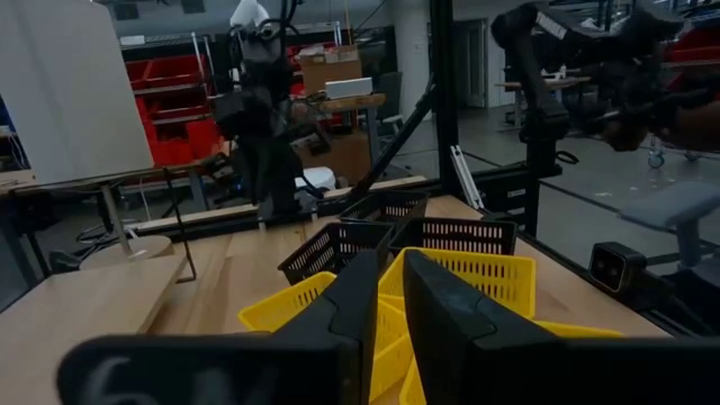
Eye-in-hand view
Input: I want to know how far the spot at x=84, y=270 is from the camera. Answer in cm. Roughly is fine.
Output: About 60 cm
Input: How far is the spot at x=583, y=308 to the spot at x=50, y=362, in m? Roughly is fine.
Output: About 0.55 m
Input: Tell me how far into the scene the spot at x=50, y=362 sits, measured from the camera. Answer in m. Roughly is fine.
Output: About 0.34 m
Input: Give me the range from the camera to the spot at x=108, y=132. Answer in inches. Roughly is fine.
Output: About 22 in
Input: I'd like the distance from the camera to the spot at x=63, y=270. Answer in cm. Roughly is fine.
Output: About 64 cm
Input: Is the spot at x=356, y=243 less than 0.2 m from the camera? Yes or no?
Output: No
